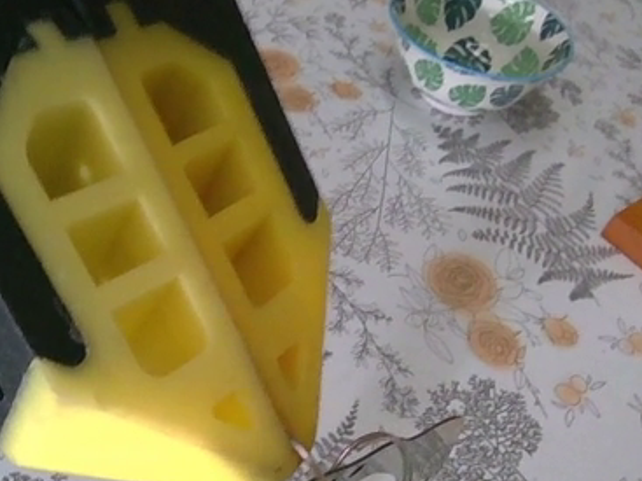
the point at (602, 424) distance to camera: 33.3 centimetres
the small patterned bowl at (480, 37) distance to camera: 51.8 centimetres
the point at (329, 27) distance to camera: 54.3 centimetres
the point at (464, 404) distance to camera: 32.7 centimetres
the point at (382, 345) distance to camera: 34.3 centimetres
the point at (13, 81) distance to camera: 7.5 centimetres
